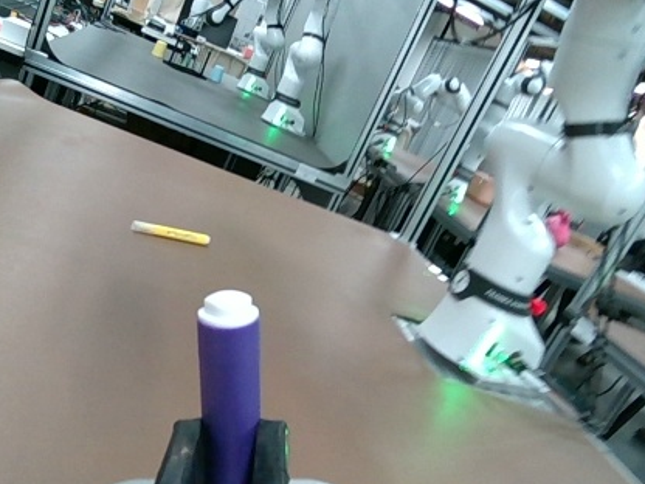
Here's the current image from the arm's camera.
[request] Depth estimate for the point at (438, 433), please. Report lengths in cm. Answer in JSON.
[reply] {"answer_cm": 76.8}
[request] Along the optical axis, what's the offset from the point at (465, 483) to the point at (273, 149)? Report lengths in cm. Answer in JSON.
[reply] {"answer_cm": 167.8}
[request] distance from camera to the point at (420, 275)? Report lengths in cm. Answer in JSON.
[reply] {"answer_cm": 147.9}
